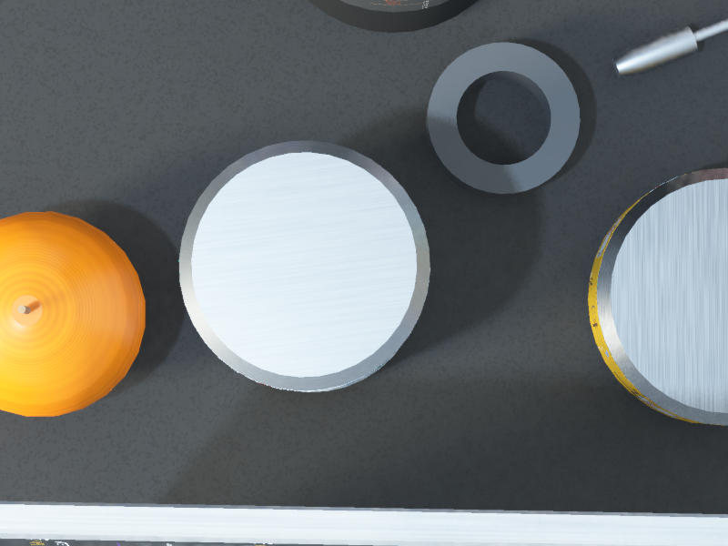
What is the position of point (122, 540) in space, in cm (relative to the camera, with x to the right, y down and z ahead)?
(-6.0, 6.6, 52.2)

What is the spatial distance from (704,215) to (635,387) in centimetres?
6.1

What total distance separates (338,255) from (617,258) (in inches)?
4.64

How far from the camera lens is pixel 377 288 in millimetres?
613

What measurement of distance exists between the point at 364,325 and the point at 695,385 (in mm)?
133

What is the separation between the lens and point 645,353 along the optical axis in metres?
0.687

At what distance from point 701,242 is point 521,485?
0.344 ft

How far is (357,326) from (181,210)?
0.437ft

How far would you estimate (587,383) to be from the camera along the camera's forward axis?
2.367 feet

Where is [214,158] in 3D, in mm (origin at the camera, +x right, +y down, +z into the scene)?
(-52, -40, 726)

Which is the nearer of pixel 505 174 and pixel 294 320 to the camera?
pixel 294 320

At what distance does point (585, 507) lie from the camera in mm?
719

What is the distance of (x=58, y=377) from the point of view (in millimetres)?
666

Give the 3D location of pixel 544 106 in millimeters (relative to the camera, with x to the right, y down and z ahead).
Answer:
(62, -57, 721)

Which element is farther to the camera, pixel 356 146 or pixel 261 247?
pixel 356 146

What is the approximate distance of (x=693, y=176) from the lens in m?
0.693

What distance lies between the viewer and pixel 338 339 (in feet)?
2.009

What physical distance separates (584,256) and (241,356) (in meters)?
0.161

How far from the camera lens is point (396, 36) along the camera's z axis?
2.391 feet

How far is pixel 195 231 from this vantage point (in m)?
0.615
